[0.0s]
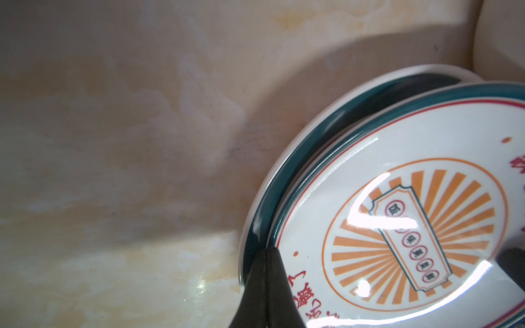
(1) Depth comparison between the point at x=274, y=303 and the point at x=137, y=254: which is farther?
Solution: That's the point at x=137, y=254.
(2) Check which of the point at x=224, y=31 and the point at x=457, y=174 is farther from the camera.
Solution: I'd go with the point at x=457, y=174.
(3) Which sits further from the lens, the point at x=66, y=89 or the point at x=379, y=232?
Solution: I think the point at x=379, y=232.
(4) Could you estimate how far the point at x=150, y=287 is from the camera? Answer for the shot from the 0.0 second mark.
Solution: Somewhere near 10.4 cm.
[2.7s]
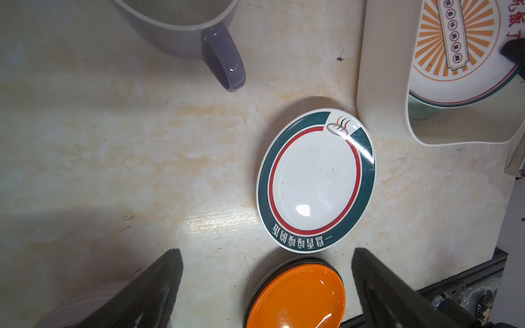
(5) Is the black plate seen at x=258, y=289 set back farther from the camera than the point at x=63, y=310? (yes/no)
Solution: yes
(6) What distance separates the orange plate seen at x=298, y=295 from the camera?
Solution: Somewhere near 27.0 cm.
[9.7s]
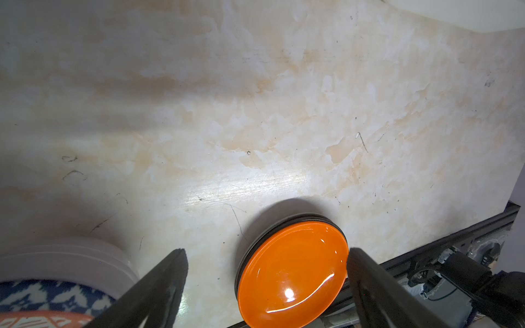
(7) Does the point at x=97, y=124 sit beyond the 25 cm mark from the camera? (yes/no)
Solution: no
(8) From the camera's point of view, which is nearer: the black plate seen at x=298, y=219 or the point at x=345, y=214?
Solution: Closer: the black plate seen at x=298, y=219
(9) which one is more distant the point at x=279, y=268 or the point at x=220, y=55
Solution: Farther: the point at x=279, y=268
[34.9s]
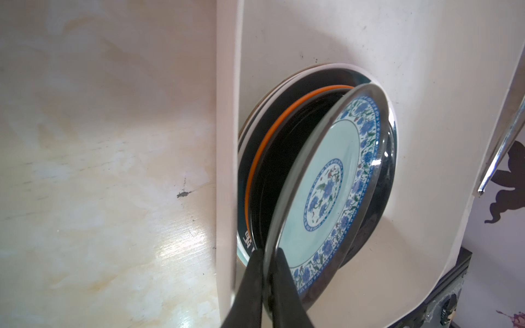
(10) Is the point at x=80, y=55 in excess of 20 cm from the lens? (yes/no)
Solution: no
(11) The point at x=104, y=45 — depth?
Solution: About 10.8 cm.
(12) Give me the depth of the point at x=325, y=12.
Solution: Estimated at 15.7 cm.
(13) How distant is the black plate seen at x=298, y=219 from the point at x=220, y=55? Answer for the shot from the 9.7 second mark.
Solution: Looks like 17.6 cm.
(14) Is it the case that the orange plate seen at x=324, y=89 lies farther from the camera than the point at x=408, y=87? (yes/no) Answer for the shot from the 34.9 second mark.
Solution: no
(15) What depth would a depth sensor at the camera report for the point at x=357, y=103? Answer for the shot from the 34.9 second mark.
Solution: Looks like 11.9 cm.
